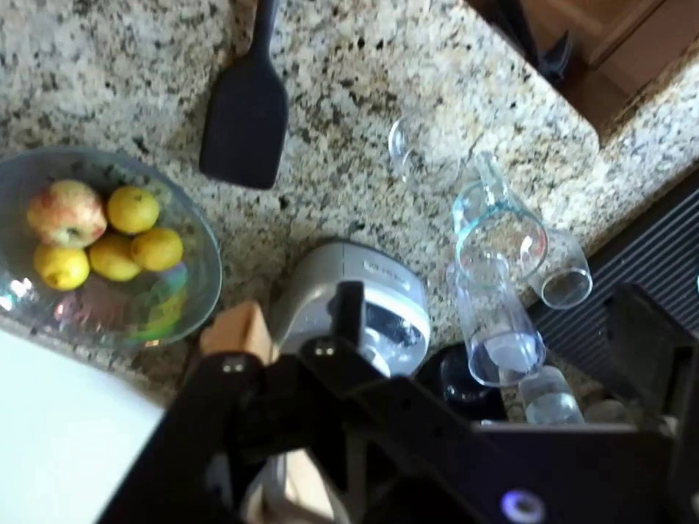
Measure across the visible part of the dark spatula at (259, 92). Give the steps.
Physical size: about 8.2 cm
Edges: (215, 84), (287, 98)
Apparent size = sqrt((287 - 215)^2 + (98 - 84)^2) = 73 px
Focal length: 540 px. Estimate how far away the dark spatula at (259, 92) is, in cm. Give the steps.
Depth = focal length * physical size / apparent size = 540 * 8.2 / 73 = 60.7 cm
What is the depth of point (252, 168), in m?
0.674
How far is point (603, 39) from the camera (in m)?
0.861
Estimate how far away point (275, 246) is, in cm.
77.0
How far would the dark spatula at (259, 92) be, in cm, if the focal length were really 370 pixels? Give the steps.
Depth = focal length * physical size / apparent size = 370 * 8.2 / 73 = 41.6 cm
